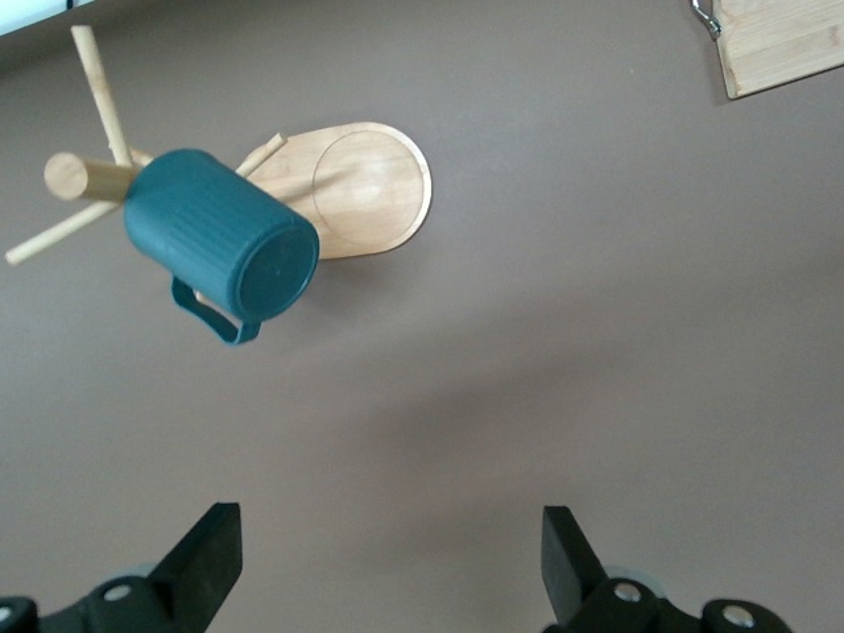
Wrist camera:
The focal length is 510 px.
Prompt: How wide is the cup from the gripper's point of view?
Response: About 11.9 cm.

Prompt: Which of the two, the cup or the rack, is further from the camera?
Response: The rack.

